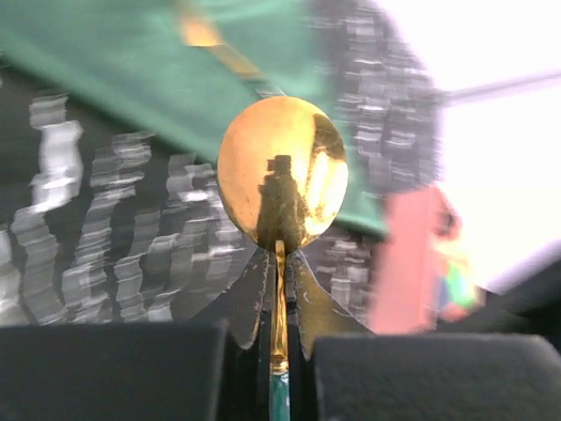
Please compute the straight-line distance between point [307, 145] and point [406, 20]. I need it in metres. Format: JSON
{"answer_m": 0.717}

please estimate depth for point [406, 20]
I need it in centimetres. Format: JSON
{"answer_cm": 73.4}

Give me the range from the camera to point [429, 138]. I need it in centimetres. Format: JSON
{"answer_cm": 85.4}

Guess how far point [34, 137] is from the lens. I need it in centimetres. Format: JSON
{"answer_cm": 23.7}

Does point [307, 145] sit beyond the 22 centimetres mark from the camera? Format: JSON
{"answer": false}

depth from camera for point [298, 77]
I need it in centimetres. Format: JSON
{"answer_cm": 46.3}

